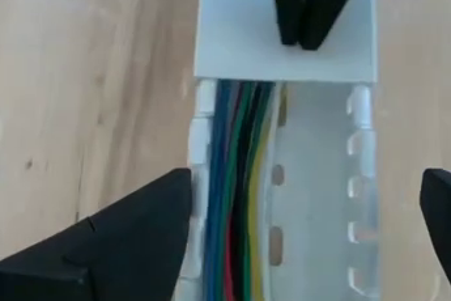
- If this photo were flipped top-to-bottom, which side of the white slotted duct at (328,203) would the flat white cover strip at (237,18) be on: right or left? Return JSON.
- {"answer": "left"}
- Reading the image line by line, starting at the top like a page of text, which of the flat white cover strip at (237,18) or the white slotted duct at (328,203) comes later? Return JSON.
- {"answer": "the white slotted duct"}
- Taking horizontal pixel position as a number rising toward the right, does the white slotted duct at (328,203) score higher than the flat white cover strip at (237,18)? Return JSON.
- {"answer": "yes"}
